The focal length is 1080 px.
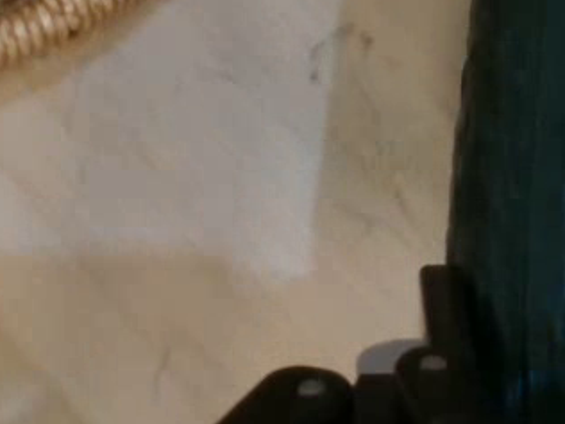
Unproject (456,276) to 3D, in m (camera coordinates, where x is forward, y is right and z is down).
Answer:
(0.173, 0.028, 0.010)

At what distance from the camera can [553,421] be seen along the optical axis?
160mm

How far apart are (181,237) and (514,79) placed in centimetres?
14.1

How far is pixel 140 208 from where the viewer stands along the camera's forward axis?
0.957ft

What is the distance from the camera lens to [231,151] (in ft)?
0.975

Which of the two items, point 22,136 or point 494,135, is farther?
point 22,136

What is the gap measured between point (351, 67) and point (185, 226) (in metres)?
0.065

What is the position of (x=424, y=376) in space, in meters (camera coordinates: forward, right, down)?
(0.136, 0.018, 0.021)

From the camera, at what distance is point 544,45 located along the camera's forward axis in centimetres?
16.5

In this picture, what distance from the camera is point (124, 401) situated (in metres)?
0.279

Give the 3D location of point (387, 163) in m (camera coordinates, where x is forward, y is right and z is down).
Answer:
(0.299, 0.029, -0.013)

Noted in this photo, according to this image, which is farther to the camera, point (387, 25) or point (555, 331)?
point (387, 25)

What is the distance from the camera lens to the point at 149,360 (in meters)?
0.282

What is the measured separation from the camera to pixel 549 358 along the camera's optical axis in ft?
0.527

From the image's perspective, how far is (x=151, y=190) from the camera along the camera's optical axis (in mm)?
293

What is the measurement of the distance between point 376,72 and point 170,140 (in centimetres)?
6.1

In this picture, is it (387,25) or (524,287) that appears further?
(387,25)

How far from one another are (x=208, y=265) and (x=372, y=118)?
0.202 ft

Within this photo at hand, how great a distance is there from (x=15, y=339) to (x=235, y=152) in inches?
2.91

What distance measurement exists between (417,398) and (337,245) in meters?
0.164

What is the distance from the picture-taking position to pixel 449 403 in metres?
0.126
